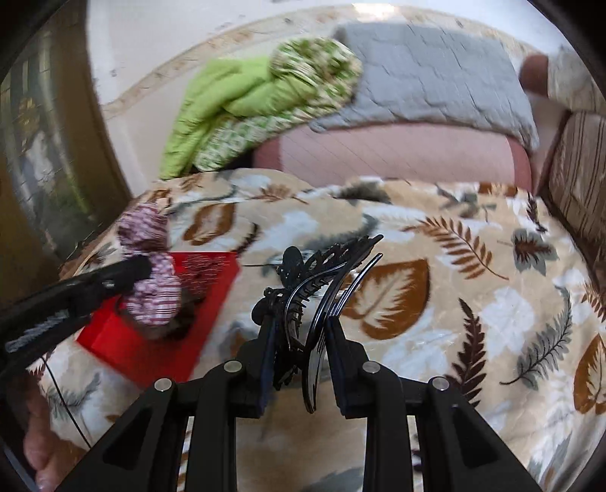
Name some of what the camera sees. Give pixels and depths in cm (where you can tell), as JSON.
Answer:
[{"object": "tray", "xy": [152, 352], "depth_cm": 25.8}, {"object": "leaf-print blanket", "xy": [455, 303], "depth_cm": 25.2}, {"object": "scrunchie", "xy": [155, 274]}]

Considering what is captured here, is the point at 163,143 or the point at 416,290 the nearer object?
the point at 416,290

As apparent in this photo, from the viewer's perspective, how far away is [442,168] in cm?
44.1

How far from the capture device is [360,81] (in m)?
0.41

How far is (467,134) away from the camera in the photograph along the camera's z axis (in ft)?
1.30

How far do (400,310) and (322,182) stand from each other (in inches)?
14.74

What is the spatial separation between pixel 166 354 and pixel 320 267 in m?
0.26

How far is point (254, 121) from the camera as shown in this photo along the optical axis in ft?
1.74

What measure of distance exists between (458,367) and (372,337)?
10.9 centimetres

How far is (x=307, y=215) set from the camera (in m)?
0.45

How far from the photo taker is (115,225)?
0.59 m

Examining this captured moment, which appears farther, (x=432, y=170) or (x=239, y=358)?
(x=432, y=170)

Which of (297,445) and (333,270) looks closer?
(333,270)

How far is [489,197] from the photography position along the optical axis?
39.7cm

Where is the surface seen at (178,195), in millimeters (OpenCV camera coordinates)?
(-372, -206, 626)

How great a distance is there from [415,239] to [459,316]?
156 millimetres

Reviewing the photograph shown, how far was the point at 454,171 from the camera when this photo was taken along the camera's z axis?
433mm

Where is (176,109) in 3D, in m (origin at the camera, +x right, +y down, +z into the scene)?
(-0.526, -0.656, 0.734)
